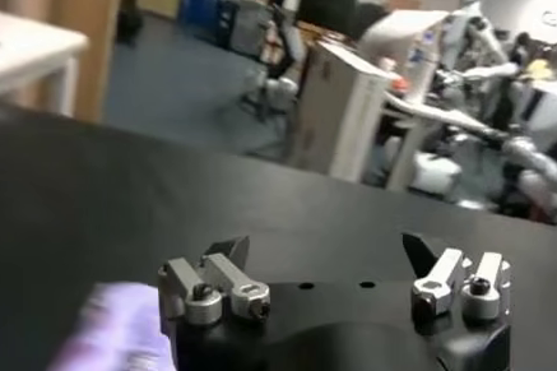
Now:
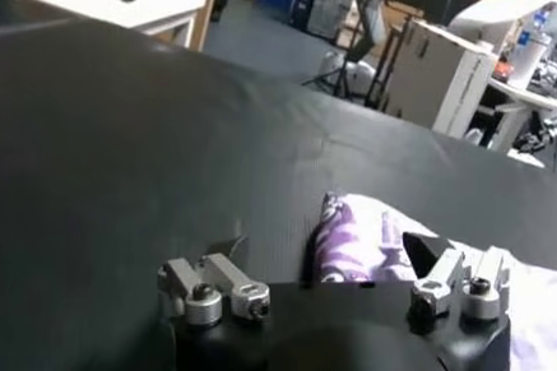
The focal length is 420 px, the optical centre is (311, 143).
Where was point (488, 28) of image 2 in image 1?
[394, 42]
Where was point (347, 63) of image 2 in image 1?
[268, 80]
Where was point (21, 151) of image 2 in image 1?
out of view
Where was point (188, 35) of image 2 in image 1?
[68, 80]
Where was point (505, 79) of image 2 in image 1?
[402, 95]
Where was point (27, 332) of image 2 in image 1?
out of view
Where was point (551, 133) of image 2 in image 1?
[456, 138]
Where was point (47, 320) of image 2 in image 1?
out of view
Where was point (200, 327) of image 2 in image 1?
on the gripper
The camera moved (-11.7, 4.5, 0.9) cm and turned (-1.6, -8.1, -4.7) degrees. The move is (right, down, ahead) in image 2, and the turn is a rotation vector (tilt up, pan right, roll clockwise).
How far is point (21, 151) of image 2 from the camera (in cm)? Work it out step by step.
Same point in image 1: out of view, so can't triangulate
Estimated depth ≈ 27.5 cm
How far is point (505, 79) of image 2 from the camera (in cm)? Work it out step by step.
Same point in image 1: (402, 95)
Lens distortion: small
Without the rotation = (402, 95) rotated by (1.6, 8.1, 4.7) degrees = (471, 91)
Shift in x = 471 - 505 = -34 px
Pixels from centre = 471 - 311 = 160 px
Depth = (focal length * move right - pixels from centre * move ahead) / shift = (420 * (-11.7) - 160 * 0.9) / (-34) = (-4914 - 144) / (-34) = -5058 / (-34) = 148.8 cm
